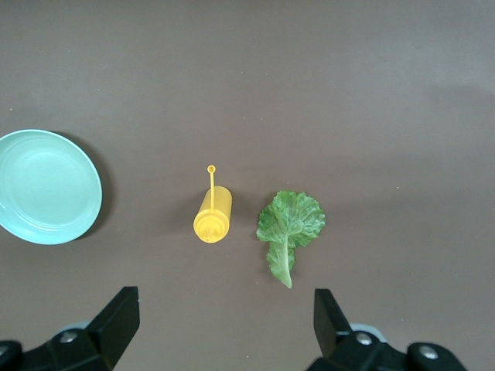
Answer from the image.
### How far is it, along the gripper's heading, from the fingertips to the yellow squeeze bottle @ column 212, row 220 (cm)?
22.4 centimetres

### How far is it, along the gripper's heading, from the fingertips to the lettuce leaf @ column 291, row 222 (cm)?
36.3 centimetres

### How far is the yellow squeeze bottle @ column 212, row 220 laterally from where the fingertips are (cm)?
3.5 centimetres left

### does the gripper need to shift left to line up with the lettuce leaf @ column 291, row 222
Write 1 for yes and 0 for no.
0

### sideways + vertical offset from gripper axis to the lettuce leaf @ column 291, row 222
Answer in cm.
8.8 centimetres right, then 4.5 centimetres down

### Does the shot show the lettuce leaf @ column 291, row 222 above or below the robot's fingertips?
above

